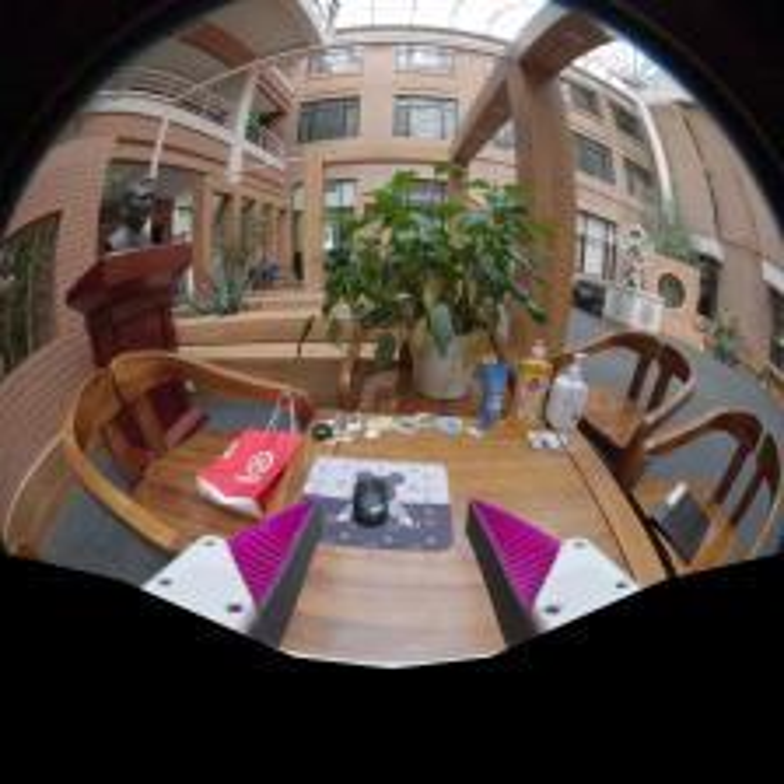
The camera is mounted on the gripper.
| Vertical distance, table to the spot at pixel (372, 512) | 27 millimetres |
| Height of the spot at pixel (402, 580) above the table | 0 millimetres |
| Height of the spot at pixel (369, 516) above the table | 24 millimetres |
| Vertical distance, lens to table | 389 millimetres |
